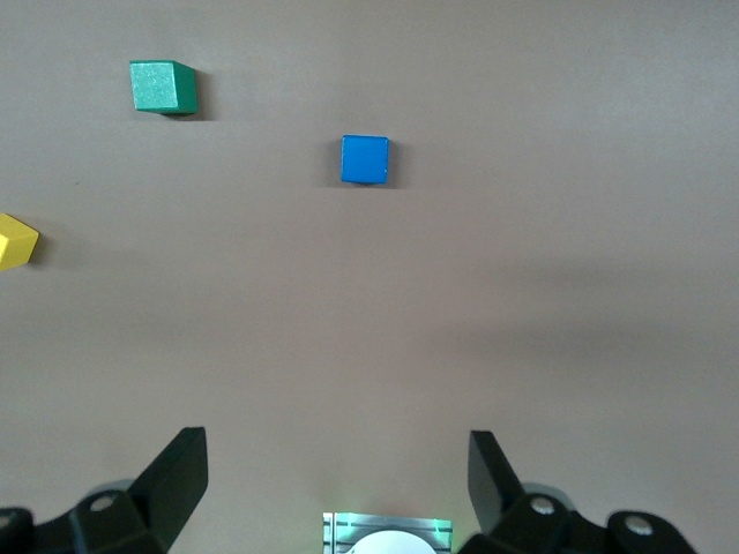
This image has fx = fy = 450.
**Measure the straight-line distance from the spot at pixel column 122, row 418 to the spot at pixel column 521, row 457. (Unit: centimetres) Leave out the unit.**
57.2

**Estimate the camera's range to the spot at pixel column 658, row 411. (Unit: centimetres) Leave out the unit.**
60.1

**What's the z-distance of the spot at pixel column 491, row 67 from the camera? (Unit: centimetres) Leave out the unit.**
49.6

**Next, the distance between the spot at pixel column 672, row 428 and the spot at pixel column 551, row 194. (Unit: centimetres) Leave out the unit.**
37.3

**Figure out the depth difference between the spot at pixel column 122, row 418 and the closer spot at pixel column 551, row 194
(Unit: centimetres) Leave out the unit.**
10.8

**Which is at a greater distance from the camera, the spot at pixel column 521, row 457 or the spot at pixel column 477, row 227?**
spot at pixel column 521, row 457

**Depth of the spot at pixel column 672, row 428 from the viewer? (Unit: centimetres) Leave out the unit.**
60.7

